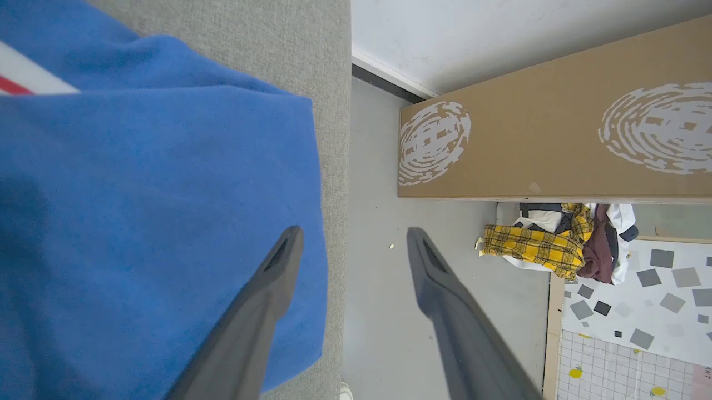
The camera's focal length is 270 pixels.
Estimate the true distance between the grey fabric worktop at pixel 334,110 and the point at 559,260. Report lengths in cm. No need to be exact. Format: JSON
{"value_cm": 121}
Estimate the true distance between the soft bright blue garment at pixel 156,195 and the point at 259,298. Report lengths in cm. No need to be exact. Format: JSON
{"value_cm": 9}
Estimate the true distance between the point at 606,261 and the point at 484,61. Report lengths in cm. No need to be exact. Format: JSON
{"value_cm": 106}
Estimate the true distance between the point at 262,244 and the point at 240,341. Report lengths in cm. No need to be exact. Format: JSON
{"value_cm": 10}
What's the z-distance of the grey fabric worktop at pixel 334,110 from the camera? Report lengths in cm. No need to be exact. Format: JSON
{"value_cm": 21}
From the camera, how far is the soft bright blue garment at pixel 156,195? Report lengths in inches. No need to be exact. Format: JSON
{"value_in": 5}
